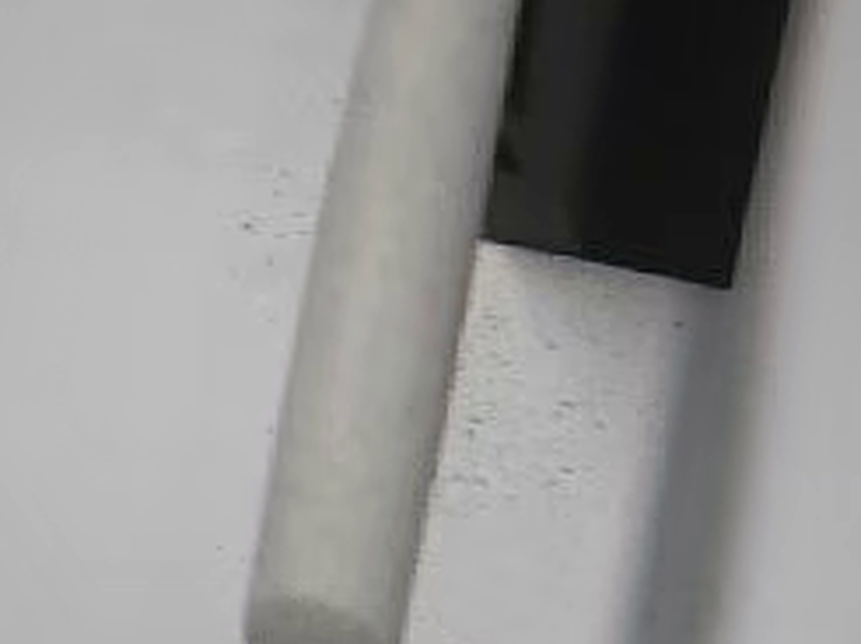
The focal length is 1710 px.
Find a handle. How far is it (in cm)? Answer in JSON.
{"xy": [407, 180], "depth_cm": 19.6}
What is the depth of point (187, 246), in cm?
34.8
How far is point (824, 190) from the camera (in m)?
0.336
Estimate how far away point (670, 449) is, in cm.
33.7
